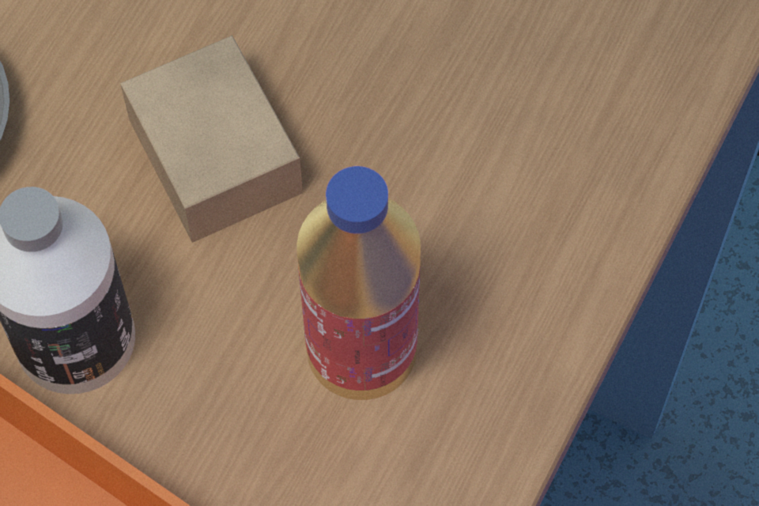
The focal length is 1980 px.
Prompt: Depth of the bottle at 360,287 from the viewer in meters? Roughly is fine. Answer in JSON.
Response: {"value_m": 0.99}

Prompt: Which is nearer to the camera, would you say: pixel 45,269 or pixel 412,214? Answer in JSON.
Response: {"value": "pixel 45,269"}

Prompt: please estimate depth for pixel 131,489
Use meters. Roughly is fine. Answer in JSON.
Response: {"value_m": 1.04}

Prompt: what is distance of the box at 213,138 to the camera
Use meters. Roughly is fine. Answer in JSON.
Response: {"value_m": 1.13}

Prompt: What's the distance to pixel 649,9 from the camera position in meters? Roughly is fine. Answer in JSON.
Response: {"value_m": 1.22}

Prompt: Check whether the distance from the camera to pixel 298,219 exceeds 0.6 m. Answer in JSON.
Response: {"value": true}

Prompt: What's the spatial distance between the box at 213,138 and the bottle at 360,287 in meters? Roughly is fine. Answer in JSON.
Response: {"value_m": 0.19}

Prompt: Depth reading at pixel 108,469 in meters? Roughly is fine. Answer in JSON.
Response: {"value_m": 1.04}

